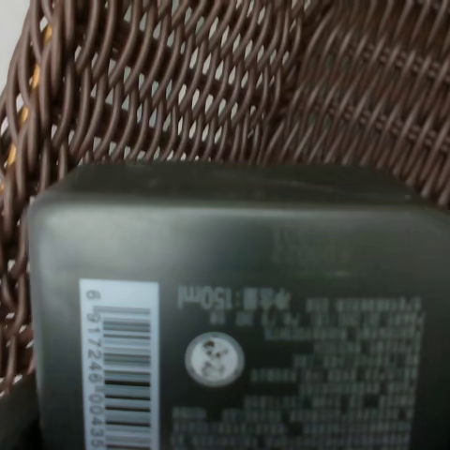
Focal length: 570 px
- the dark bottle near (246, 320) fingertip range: 49 mm.
